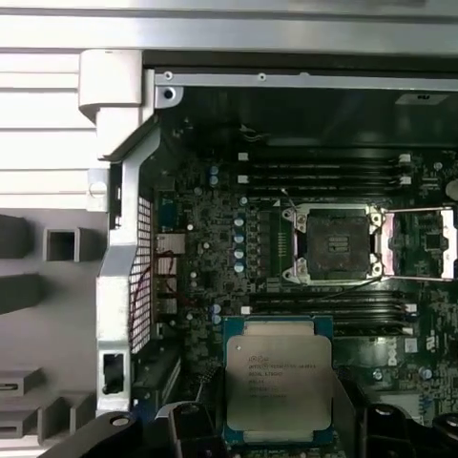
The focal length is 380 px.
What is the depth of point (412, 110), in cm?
26.8
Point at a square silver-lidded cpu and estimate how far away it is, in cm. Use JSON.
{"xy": [278, 374], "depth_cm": 15.2}
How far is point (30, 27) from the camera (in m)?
0.36
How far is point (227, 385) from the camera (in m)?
0.15
